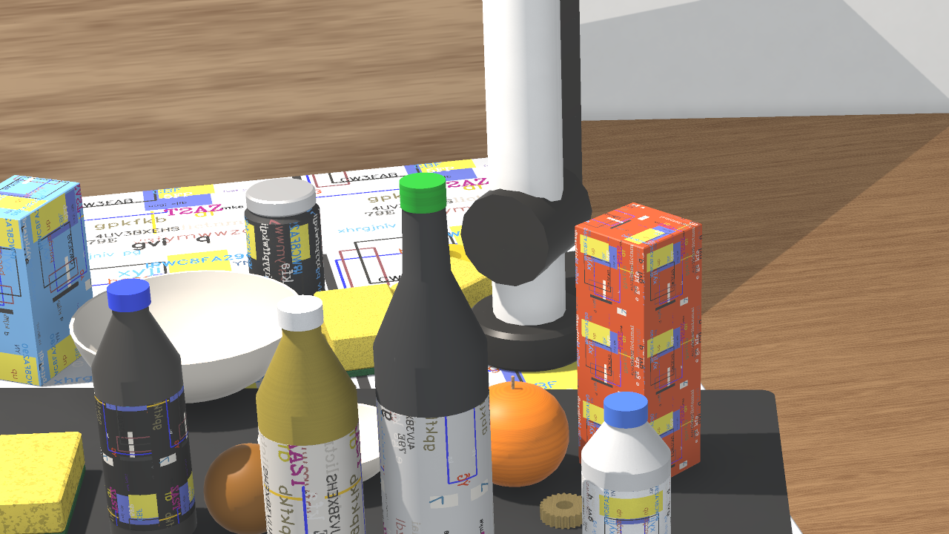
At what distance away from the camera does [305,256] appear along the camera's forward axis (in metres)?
1.825

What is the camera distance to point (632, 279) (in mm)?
1500

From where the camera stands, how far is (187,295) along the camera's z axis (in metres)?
1.830

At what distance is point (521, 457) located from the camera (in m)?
1.532

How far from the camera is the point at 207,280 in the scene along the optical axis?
1.830 meters

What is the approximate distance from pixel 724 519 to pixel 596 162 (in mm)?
3429

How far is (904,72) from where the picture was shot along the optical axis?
16.801 feet

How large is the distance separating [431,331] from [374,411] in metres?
0.302

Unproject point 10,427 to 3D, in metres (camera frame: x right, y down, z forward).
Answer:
(-0.379, 0.131, 1.696)

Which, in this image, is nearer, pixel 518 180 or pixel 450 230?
pixel 518 180

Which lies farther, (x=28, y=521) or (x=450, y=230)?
(x=450, y=230)

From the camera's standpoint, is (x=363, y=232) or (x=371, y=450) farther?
(x=363, y=232)

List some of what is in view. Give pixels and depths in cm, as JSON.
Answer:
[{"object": "jar", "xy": [285, 233], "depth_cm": 181.0}]

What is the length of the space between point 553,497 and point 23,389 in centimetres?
50.0

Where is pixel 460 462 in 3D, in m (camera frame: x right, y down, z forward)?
(-0.010, 0.129, 1.371)

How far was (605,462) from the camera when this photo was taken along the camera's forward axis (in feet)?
4.601

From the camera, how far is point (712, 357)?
12.795 ft

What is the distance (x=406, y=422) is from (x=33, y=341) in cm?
51.1
